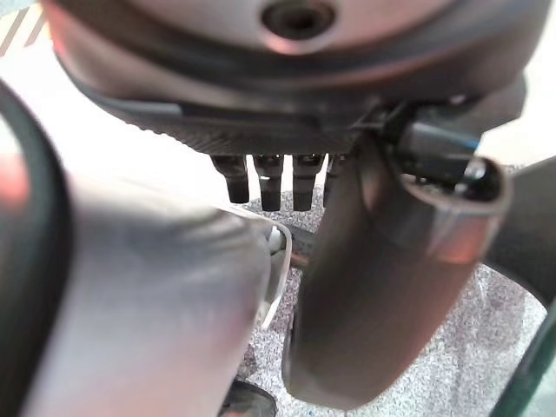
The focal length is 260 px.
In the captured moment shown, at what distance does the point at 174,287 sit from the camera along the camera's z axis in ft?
0.263

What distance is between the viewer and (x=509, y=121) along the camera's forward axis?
0.053 metres

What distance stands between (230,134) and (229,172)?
0.073m

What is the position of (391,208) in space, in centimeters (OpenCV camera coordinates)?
(2.1, -0.3, 5.5)

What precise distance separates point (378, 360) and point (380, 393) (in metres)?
0.023

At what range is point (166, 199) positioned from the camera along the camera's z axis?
0.299 feet

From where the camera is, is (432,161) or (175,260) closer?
(432,161)

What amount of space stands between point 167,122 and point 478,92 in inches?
2.60

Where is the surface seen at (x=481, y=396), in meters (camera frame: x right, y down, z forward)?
(0.365, 0.332, 0.503)

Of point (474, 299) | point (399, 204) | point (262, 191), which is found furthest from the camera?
point (474, 299)

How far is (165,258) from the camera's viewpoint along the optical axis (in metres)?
0.080

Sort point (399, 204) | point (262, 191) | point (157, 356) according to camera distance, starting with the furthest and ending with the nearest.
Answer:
point (262, 191) → point (157, 356) → point (399, 204)

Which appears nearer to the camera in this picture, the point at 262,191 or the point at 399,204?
the point at 399,204

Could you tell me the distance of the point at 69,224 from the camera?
6.5cm

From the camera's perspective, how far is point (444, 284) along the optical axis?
5.9cm

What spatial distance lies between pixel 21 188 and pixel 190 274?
4.7cm

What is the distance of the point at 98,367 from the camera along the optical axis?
0.200ft

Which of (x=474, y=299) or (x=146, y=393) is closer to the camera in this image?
(x=146, y=393)

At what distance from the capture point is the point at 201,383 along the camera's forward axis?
0.293 ft

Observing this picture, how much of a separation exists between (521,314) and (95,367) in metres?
0.691

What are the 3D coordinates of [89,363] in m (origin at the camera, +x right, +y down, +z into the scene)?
(-0.045, 0.032, 0.060)

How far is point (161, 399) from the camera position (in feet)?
0.249

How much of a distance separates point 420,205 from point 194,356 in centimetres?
8.1
